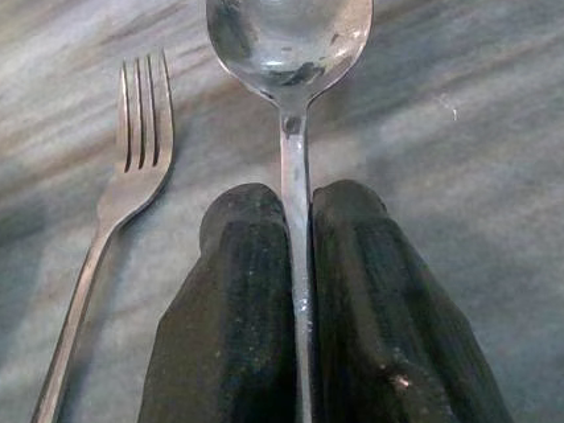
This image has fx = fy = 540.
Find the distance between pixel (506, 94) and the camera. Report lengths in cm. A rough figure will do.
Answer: 11 cm
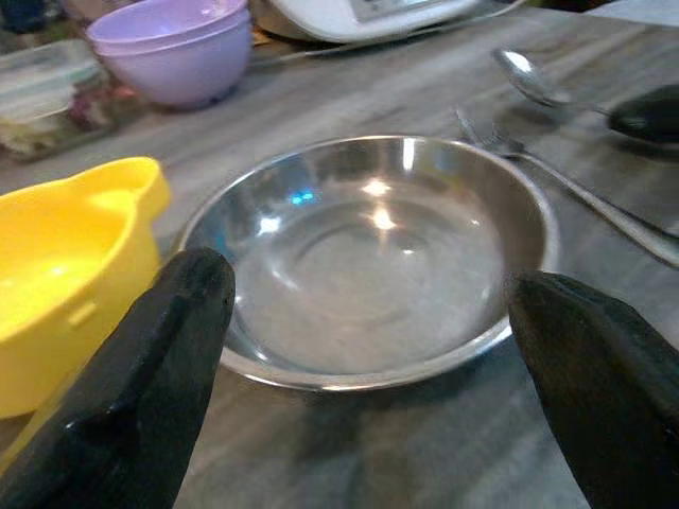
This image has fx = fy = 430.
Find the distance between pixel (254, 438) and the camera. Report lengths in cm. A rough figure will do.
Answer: 15 cm
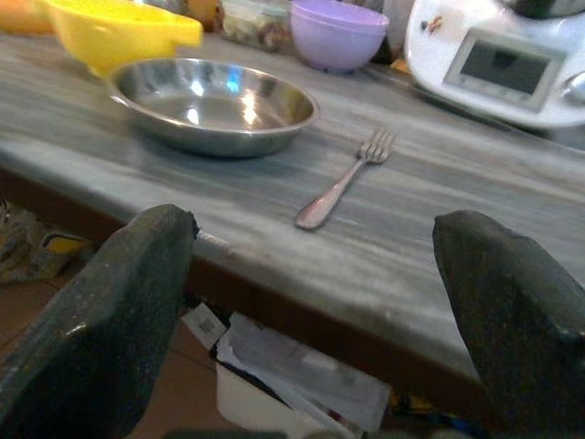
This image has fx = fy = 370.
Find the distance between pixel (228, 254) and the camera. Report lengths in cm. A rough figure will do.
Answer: 18 cm
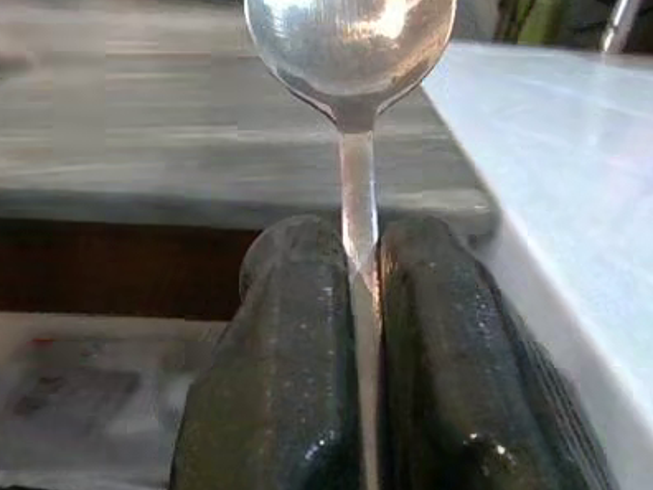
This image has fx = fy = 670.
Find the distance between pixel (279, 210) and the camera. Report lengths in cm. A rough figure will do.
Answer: 29 cm
